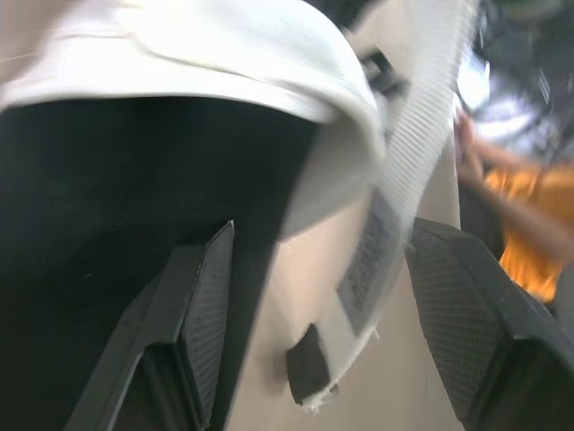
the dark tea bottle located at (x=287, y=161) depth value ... No dark tea bottle in this image.
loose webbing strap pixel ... (x=413, y=152)
